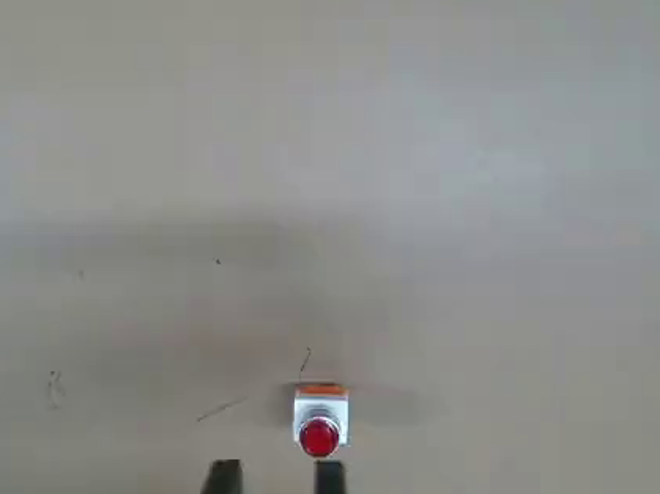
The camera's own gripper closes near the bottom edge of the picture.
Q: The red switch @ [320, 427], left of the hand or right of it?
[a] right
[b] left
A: [a]
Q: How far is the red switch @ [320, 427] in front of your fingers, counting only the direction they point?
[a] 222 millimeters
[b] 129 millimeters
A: [a]
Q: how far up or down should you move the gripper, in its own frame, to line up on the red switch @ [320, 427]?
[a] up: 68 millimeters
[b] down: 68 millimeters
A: [b]
